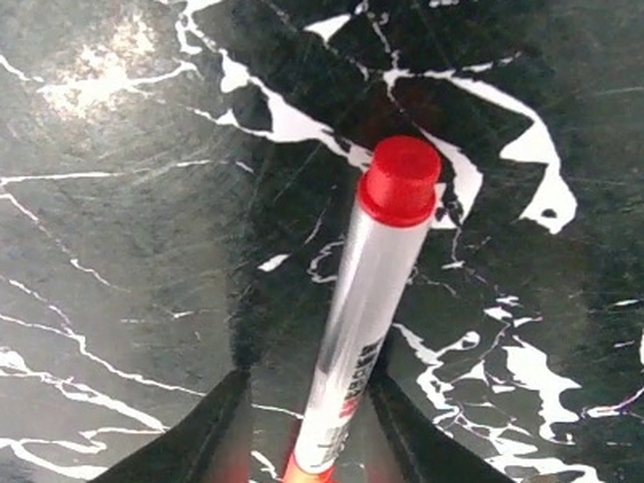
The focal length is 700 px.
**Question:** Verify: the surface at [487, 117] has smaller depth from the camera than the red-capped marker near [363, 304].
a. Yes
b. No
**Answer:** a

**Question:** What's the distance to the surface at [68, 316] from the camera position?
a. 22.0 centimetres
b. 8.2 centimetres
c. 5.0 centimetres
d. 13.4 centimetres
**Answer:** d

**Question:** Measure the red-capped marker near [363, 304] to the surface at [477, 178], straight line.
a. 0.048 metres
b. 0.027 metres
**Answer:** b

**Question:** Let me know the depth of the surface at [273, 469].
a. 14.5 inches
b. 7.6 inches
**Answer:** b

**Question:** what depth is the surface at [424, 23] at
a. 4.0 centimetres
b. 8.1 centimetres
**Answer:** b

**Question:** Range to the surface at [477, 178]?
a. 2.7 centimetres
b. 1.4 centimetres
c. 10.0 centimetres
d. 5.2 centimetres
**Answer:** c

